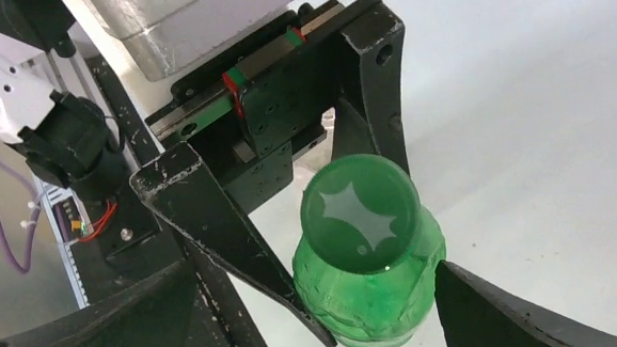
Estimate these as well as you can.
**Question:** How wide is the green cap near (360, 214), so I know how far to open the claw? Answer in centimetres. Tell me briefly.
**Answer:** The physical width of the green cap near (360, 214) comes out to 3.0 centimetres.

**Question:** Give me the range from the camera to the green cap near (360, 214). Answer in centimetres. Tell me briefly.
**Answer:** The distance between the lens and the green cap near (360, 214) is 10.4 centimetres.

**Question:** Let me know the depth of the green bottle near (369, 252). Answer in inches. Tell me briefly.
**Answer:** The green bottle near (369, 252) is at a depth of 4.1 inches.

